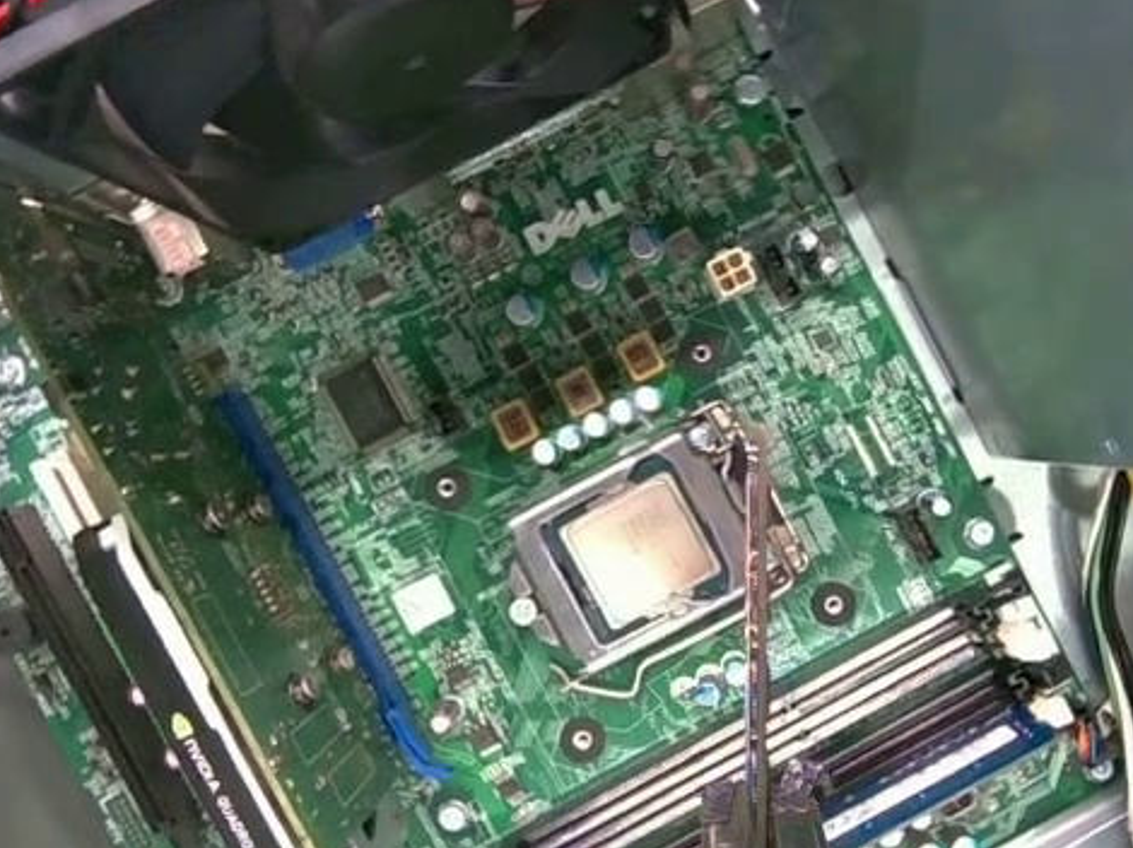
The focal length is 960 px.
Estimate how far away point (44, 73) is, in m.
0.106
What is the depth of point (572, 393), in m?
0.245
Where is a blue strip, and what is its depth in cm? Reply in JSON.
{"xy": [235, 405], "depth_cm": 23.8}
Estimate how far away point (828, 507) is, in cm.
25.5
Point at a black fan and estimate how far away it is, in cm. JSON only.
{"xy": [343, 27], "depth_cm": 13.7}
